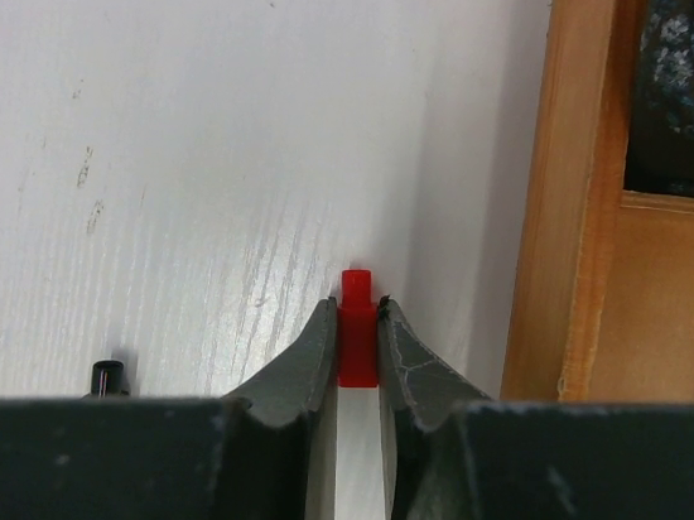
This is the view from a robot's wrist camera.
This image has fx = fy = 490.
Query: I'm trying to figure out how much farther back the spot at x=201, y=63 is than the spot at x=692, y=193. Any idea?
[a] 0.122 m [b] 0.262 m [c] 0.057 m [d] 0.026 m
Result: [c]
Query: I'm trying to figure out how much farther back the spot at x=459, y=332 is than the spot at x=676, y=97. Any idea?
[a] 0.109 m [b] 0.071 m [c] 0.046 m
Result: [b]
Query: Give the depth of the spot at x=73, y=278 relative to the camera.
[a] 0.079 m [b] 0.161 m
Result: [b]
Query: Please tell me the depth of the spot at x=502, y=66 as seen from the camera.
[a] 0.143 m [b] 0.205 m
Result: [a]
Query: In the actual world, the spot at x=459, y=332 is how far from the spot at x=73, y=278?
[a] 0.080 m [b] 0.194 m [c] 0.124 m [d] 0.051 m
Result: [c]
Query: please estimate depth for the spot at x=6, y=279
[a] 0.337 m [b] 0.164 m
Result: [b]
